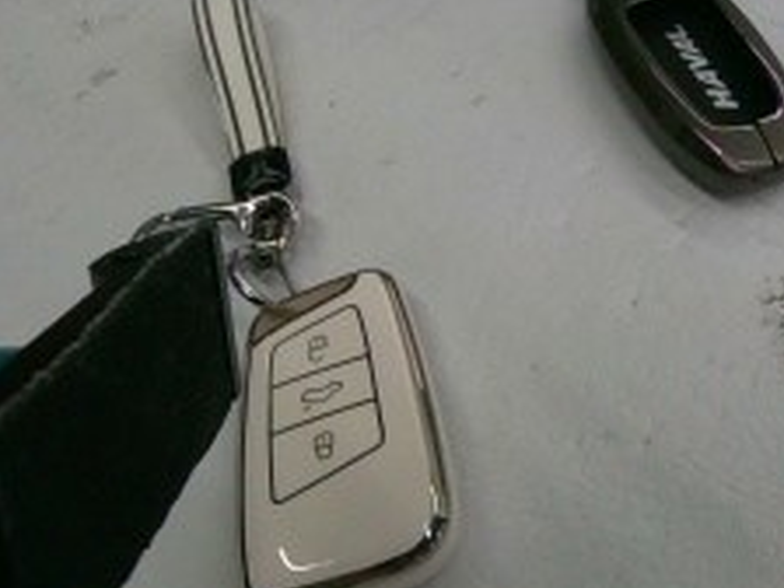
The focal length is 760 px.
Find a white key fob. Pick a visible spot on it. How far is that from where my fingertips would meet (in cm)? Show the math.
Where the fingertips would meet: pixel (570, 264), depth ≈ 11.2 cm
White key fob: pixel (348, 509), depth ≈ 13.5 cm
Forward = object depth - fingertip depth = 13.5 - 11.2 = 2.3 cm
Right of the fingertips ≈ -3.8 cm
Down from the fingertips ≈ 4.5 cm
Straight-line distance = √(forward² + right² + down²) = √(2.3² + (-3.8)² + 4.5²) = 6.3 cm
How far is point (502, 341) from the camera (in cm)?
17.3
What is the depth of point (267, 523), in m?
0.135
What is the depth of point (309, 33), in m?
0.252
